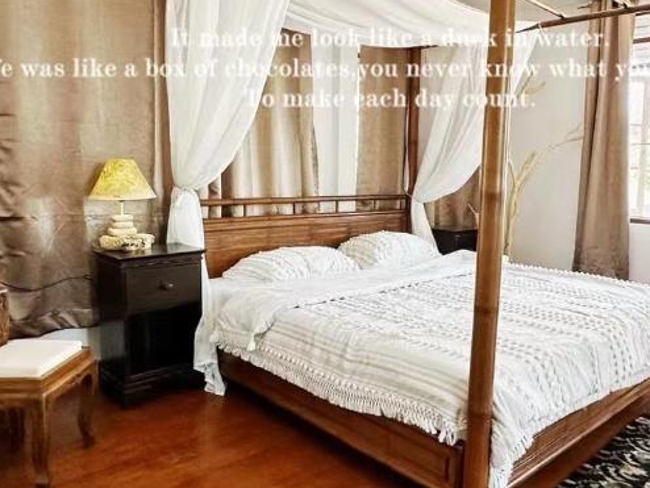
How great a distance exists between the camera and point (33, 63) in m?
2.79

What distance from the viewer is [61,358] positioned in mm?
2275

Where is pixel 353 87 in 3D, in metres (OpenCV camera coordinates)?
(0.24, -1.17, 4.00)

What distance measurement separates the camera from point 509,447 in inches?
66.1

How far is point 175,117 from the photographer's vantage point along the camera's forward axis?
298 centimetres

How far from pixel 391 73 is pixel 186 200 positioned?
80.9 inches

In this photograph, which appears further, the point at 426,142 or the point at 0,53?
the point at 426,142

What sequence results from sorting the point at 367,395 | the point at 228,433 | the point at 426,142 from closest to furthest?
the point at 367,395 < the point at 228,433 < the point at 426,142

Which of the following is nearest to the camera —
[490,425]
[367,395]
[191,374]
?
[490,425]

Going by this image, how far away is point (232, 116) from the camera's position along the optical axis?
2.89 metres

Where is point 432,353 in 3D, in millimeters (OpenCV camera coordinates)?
(404, 392, 1941)

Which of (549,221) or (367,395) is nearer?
(367,395)

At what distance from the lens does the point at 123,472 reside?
7.42 feet

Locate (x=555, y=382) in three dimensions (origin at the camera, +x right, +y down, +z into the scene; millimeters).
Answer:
(852, 501, 1892)

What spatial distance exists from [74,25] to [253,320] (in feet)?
5.62

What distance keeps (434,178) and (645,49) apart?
6.53 feet

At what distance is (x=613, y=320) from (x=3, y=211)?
2.89 m

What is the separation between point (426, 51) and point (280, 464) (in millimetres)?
3299

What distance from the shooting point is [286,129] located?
12.0 feet

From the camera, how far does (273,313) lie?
2588 millimetres

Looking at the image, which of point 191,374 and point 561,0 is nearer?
point 191,374

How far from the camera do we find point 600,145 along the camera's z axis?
3994 mm

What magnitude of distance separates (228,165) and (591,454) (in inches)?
93.1
